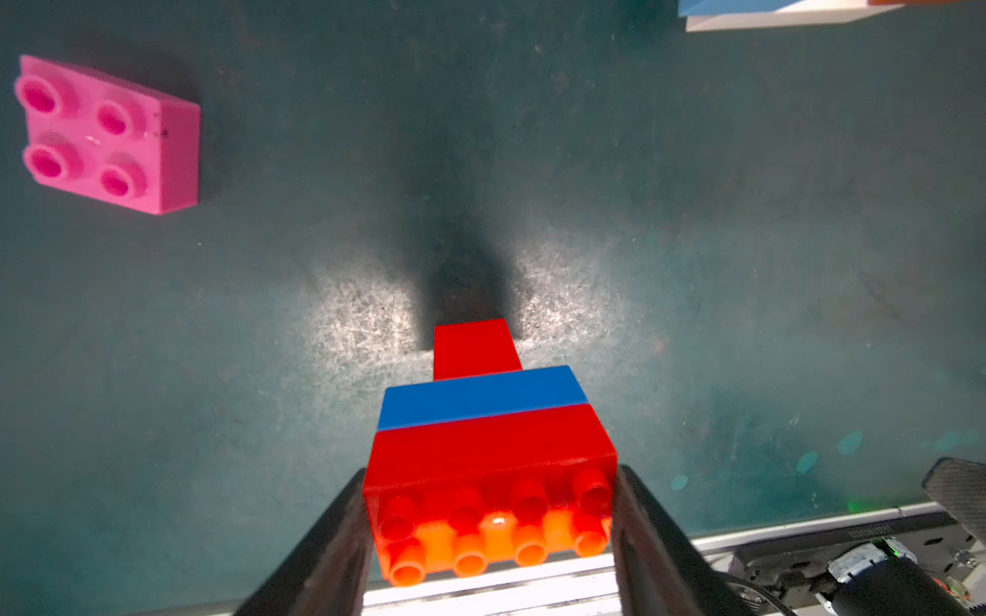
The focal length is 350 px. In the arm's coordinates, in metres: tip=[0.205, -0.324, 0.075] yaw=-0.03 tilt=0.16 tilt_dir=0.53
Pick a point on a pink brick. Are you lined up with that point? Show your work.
Pink brick: pixel (111, 133)
Where the gripper would land: (489, 495)
Gap right in the picture ≈ -0.098 m
Gap up in the picture ≈ 0.087 m
Picture right, in the arm's axes = (cos(yaw), sin(yaw)) = (cos(-0.03), sin(-0.03)) = (1.000, -0.030)
Picture up, in the arm's axes = (-sin(yaw), cos(yaw)) = (0.030, 1.000)
Move = gap right × picture right + gap up × picture up = -0.098 × (1.000, -0.030) + 0.087 × (0.030, 1.000) = (-0.095, 0.090) m
Target = tip + move = (0.205, -0.324) + (-0.095, 0.090) = (0.110, -0.234) m
Length of the move = √((-0.095)² + 0.090²) = 0.131 m
Lined up (within 0.02 m)? 0.131 ≥ 0.02, so no
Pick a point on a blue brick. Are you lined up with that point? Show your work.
Blue brick: pixel (546, 388)
Where the gripper would land: (489, 495)
Gap right in the picture ≈ 0.018 m
Gap up in the picture ≈ 0.023 m
Picture right, in the arm's axes = (cos(yaw), sin(yaw)) = (cos(-0.03), sin(-0.03)) = (1.000, -0.030)
Picture up, in the arm's axes = (-sin(yaw), cos(yaw)) = (0.030, 1.000)
Move = gap right × picture right + gap up × picture up = 0.018 × (1.000, -0.030) + 0.023 × (0.030, 1.000) = (0.019, 0.022) m
Target = tip + move = (0.205, -0.324) + (0.019, 0.022) = (0.224, -0.302) m
Length of the move = √(0.019² + 0.022²) = 0.029 m
Lined up (within 0.02 m)? 0.029 ≥ 0.02, so no
